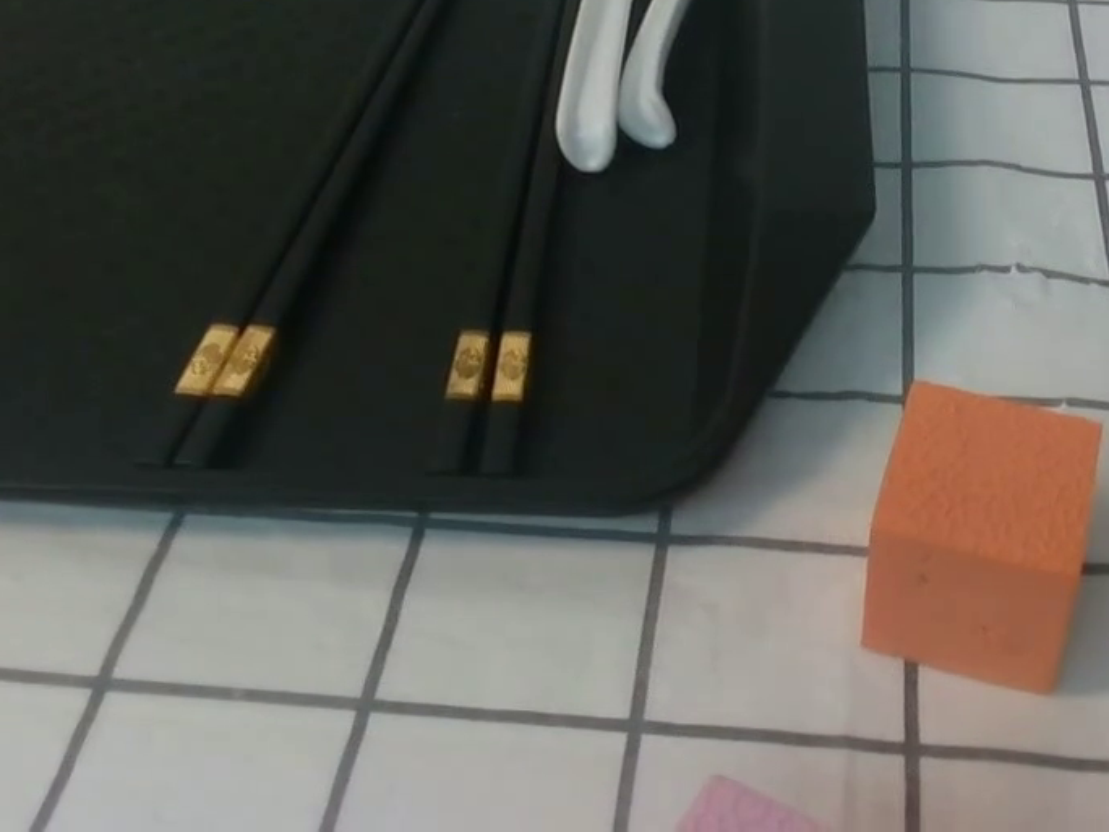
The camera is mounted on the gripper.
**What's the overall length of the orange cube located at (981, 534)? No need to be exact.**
5 centimetres

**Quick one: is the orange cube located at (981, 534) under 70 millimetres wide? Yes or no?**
yes

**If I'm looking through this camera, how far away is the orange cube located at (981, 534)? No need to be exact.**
23 centimetres

